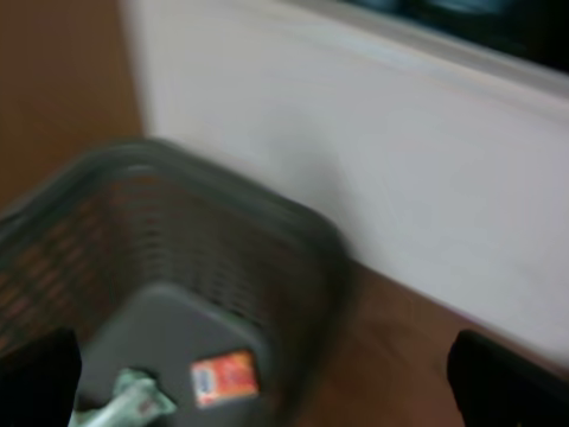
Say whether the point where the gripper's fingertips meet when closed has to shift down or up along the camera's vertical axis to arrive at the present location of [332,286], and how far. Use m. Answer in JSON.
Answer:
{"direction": "down", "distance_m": 0.034}

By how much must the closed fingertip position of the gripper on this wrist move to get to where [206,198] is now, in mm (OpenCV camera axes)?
(-74, -49, 297)

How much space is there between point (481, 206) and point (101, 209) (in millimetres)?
468

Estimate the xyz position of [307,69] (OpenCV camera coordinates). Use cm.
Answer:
(2.8, -18.1, 48.6)

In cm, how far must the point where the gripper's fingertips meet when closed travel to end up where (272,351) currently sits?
45.3

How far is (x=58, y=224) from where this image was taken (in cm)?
37.9

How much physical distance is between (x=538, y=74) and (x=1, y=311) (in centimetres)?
59.4

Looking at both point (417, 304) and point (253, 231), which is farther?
point (417, 304)

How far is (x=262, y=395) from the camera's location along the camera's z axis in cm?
49.2

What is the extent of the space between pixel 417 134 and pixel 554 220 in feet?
0.628

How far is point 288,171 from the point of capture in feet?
2.007

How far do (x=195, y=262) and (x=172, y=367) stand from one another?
143mm

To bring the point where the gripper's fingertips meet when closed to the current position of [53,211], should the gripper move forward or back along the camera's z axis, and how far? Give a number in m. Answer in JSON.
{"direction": "forward", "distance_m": 0.272}

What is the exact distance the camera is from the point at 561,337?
0.594 m

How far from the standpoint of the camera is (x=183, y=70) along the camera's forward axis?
572mm

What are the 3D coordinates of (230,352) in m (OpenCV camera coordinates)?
(-0.074, 0.189, 0.518)

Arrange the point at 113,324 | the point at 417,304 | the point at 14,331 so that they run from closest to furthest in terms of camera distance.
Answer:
the point at 14,331 < the point at 113,324 < the point at 417,304

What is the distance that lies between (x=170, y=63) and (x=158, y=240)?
10.88 inches

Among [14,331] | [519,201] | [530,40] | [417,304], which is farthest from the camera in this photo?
[417,304]

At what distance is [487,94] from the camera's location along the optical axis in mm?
420

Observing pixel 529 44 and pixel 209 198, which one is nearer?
pixel 209 198

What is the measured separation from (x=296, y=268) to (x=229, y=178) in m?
0.116

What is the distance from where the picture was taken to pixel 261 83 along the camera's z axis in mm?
529

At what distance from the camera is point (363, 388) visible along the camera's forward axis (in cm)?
55.5

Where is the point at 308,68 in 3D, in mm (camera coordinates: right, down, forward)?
(29, -182, 484)

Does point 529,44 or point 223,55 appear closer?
point 529,44

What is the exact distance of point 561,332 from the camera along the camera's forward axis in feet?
1.931
